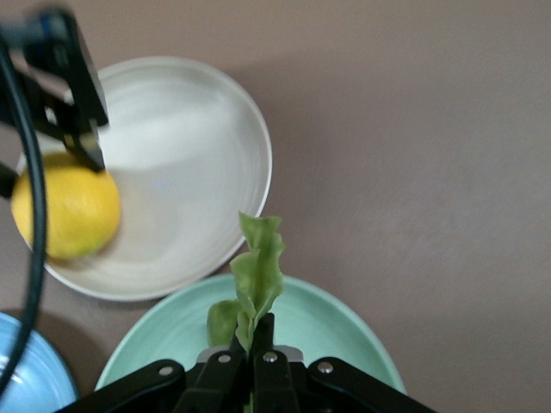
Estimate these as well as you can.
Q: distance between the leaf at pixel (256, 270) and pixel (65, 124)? 14.2 centimeters
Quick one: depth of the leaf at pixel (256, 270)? 15.1 centimeters
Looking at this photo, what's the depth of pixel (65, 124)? 19.0 centimeters
